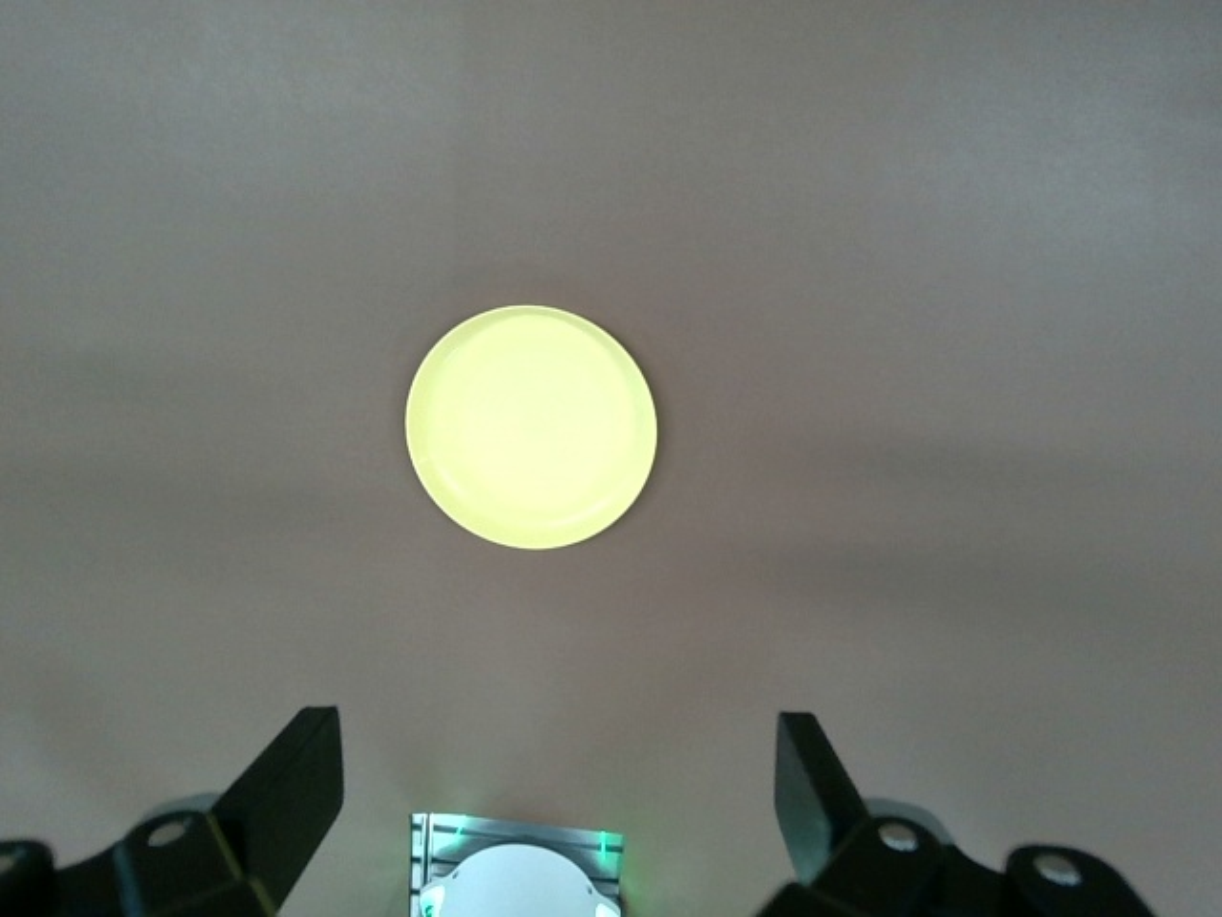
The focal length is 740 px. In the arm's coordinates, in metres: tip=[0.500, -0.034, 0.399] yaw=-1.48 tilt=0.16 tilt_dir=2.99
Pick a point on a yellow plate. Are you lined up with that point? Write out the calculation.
Yellow plate: pixel (531, 419)
Spot straight below the gripper: (615, 395)
Offset right in the picture ~ -0.064 m
Offset up in the picture ~ -0.018 m
Picture right, in the arm's axes = (cos(yaw), sin(yaw)) = (cos(-1.48), sin(-1.48)) = (0.091, -0.996)
Picture up, in the arm's axes = (-sin(yaw), cos(yaw)) = (0.996, 0.091)
Move = offset right * picture right + offset up * picture up = -0.064 * (0.091, -0.996) + (-0.018) * (0.996, 0.091) = (-0.024, 0.062) m
New position = tip + move = (0.500, -0.034) + (-0.024, 0.062) = (0.476, 0.028) m
Length of the move = sqrt((-0.024)**2 + 0.062**2) = 0.066 m
Lined up (within 0.02 m)? 0.066 >= 0.02, so no
